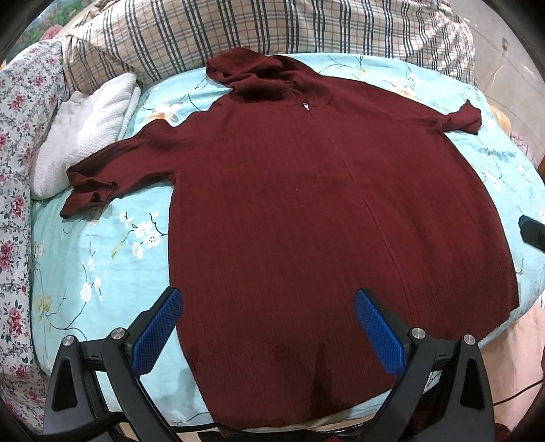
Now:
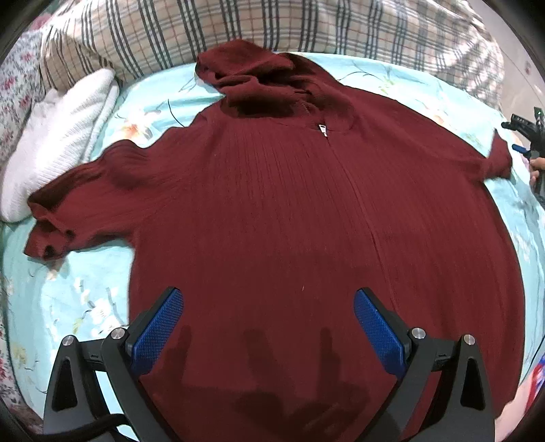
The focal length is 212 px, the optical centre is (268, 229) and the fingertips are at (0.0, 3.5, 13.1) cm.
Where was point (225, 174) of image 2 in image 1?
[239, 136]
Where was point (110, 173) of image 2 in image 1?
[150, 141]
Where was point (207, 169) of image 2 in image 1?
[227, 134]
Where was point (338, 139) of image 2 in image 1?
[318, 112]
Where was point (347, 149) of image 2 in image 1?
[326, 118]
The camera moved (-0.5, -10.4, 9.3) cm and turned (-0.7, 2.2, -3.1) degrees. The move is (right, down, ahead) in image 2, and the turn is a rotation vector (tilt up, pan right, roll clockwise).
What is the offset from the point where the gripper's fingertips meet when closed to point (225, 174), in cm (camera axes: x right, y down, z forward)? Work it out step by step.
Match in image 1: (239, 136)
Lens distortion: too large to triangulate
Estimated depth ≈ 23.3 cm
Right of the camera ≈ -4.9 cm
Down from the camera ≈ -6.3 cm
From the fingertips = (right, down, depth) - fingertips = (-4.9, -6.3, 23.3) - (0.0, 3.5, 13.1) = (-4.9, -9.8, 10.2) cm
Between the fingers? no
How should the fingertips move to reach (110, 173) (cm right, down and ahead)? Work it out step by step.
Match in image 1: (150, 141)
Lens distortion: too large to triangulate
Estimated depth ≈ 22.6 cm
Right of the camera ≈ -22.0 cm
Down from the camera ≈ -7.8 cm
From the fingertips = (right, down, depth) - fingertips = (-22.0, -7.8, 22.6) - (0.0, 3.5, 13.1) = (-22.0, -11.3, 9.5) cm
Between the fingers? no
